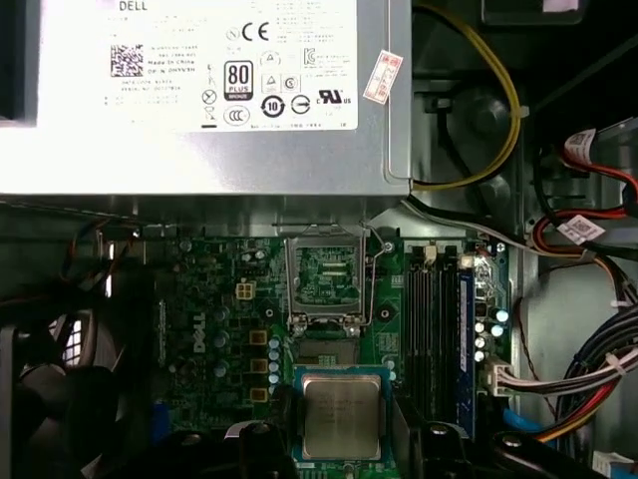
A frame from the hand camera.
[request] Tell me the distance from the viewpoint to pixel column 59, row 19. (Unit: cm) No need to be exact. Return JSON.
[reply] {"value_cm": 12}
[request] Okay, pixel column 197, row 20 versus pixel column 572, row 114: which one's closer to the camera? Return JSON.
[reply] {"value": "pixel column 197, row 20"}
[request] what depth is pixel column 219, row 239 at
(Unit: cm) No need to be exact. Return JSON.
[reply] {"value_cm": 26}
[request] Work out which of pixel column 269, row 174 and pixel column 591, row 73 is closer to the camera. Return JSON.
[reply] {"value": "pixel column 269, row 174"}
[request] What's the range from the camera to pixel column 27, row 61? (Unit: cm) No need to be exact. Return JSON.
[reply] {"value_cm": 12}
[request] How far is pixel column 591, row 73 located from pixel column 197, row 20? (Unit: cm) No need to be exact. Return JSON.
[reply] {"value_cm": 20}
